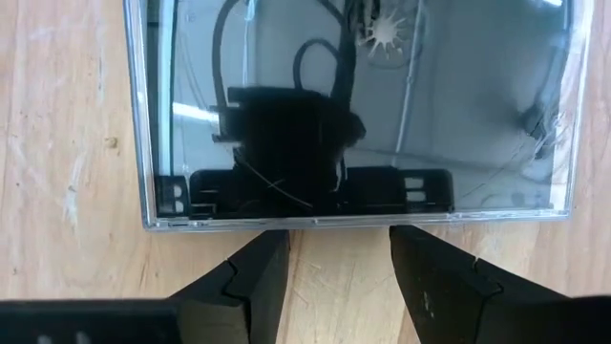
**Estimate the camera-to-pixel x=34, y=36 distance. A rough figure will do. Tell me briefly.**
Measured from the camera, pixel x=34, y=36 is 88 millimeters away.

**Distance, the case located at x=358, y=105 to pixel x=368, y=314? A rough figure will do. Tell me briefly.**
The vector from the case located at x=358, y=105 to pixel x=368, y=314 has a length of 67 millimeters.

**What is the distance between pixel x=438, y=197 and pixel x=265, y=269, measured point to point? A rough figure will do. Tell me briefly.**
The direct distance between pixel x=438, y=197 and pixel x=265, y=269 works out to 57 millimeters.

